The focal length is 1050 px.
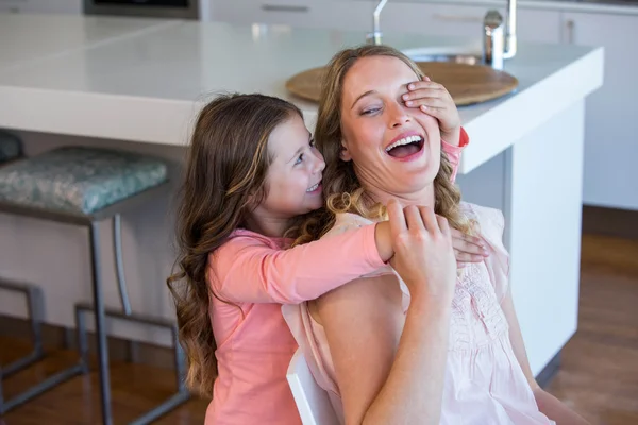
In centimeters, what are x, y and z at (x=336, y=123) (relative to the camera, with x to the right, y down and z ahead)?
(2, -12, 145)

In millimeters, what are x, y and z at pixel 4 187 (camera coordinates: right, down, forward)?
(-739, -59, 2475)

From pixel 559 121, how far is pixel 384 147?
1.28 m

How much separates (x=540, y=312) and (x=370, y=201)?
1.26 metres

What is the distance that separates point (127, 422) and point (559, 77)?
4.49 ft

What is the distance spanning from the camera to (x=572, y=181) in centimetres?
269

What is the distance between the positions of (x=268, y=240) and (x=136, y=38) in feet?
5.43

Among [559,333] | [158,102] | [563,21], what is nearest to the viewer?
[158,102]

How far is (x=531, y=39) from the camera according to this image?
391 centimetres

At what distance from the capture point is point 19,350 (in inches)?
123

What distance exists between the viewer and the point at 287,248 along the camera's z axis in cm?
147

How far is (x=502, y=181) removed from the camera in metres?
2.30

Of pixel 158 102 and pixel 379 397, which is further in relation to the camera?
pixel 158 102

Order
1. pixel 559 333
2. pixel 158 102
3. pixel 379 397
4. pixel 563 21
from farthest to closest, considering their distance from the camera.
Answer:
pixel 563 21 > pixel 559 333 > pixel 158 102 > pixel 379 397

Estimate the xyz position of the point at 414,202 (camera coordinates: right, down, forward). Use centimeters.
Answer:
(13, -1, 144)

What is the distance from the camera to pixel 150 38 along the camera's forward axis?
2.95 meters

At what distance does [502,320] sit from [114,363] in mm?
1756

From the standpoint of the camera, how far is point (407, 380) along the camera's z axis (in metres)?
1.20

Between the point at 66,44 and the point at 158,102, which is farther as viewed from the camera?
the point at 66,44

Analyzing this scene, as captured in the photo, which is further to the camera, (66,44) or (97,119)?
(66,44)

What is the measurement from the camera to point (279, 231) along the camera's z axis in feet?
4.95

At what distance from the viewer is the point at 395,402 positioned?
1199 mm

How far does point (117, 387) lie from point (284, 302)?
1663mm
